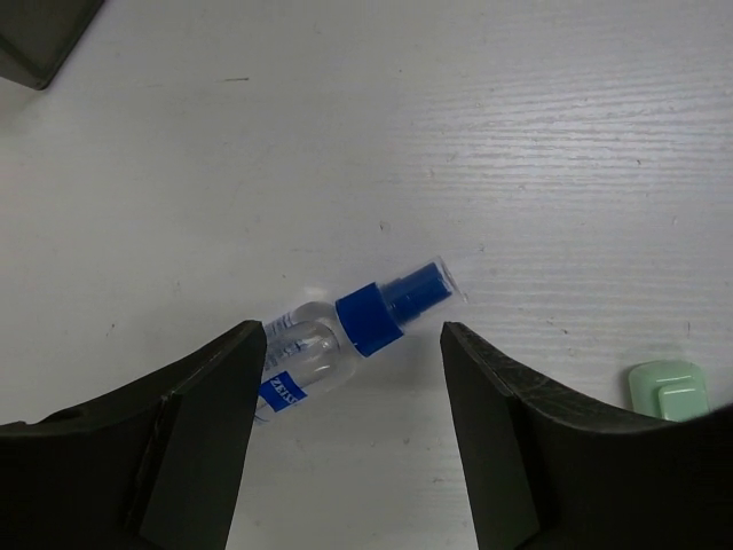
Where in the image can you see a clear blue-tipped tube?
[344,339]

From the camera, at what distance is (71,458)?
0.06 meters

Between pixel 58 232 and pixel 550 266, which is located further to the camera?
pixel 58 232

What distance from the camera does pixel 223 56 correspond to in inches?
6.91

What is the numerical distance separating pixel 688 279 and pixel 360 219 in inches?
4.81

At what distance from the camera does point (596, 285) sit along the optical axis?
6.48 inches

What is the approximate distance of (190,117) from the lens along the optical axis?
0.585ft

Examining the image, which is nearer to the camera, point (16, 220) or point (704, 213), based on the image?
point (704, 213)

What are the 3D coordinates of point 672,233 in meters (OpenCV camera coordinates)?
(0.110, -0.017, 0.160)

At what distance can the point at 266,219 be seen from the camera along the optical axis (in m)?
0.18

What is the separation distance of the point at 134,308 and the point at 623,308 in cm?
19.3

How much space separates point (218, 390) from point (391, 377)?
83 mm

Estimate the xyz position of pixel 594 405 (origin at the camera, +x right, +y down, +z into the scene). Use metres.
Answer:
(0.040, 0.022, 0.078)

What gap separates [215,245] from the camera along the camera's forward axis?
18.0cm

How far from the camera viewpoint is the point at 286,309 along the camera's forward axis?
0.18 metres

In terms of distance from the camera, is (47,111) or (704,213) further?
(47,111)

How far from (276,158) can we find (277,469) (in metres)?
0.12

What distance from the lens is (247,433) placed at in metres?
0.13
